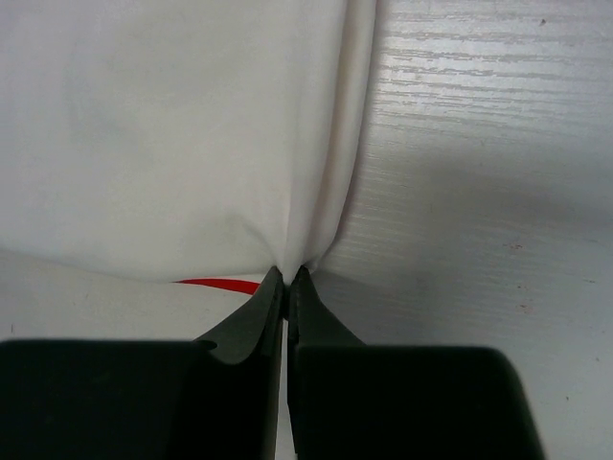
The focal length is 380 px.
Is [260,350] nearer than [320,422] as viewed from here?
No

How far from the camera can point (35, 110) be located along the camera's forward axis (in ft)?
0.547

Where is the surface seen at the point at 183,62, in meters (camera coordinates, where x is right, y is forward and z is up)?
(-0.046, 0.140, 0.065)

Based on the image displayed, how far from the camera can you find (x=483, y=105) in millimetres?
115

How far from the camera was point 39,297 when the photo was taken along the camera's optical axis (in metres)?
0.200

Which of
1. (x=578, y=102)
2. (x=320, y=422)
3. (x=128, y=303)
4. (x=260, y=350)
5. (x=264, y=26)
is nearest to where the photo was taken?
(x=320, y=422)

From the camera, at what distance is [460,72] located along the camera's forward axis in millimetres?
115

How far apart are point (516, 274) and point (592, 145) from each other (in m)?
0.044

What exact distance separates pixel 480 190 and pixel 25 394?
12.3 cm

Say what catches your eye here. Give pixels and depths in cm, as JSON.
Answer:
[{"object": "cloth", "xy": [172, 134], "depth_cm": 14.9}]

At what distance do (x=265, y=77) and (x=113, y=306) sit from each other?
0.132 m

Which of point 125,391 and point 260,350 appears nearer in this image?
point 125,391

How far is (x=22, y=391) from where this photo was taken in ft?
0.102

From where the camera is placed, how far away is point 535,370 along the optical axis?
128mm

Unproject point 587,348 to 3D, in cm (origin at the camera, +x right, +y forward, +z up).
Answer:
(9.2, 12.1, -3.7)

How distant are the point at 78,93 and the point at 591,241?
7.84 inches

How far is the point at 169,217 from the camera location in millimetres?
158

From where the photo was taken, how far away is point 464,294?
13.0cm
